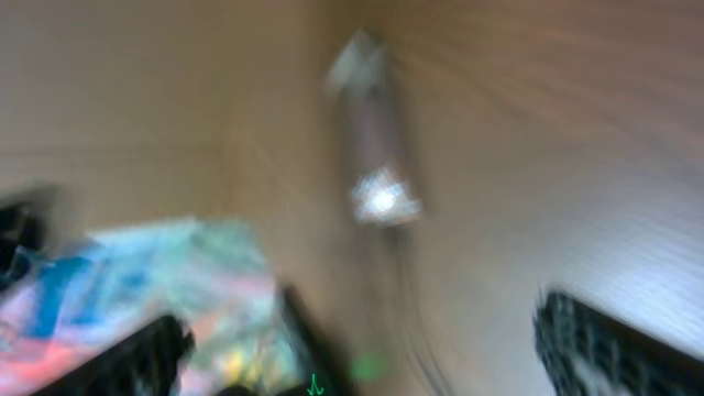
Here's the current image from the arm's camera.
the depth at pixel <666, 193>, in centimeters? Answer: 14.9 cm.
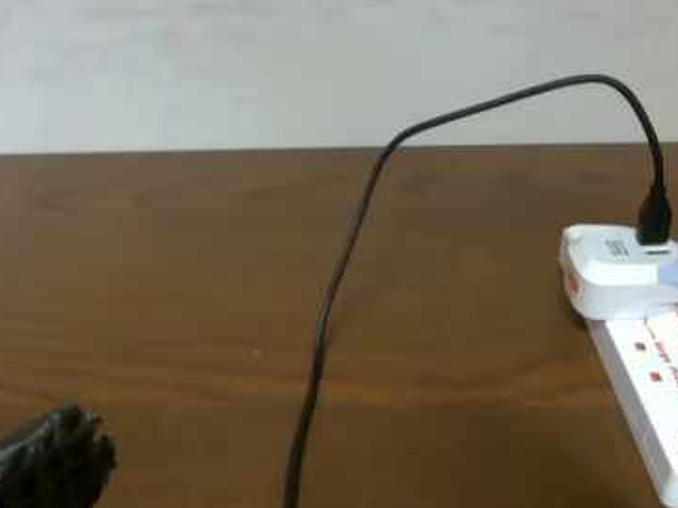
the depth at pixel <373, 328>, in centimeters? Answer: 37.6 cm.
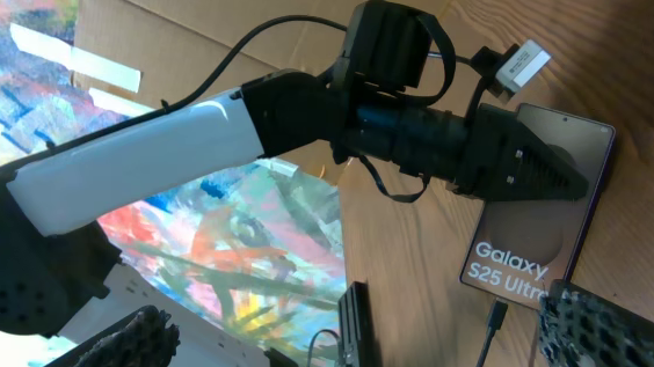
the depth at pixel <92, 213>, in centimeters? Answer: 28.0 cm.
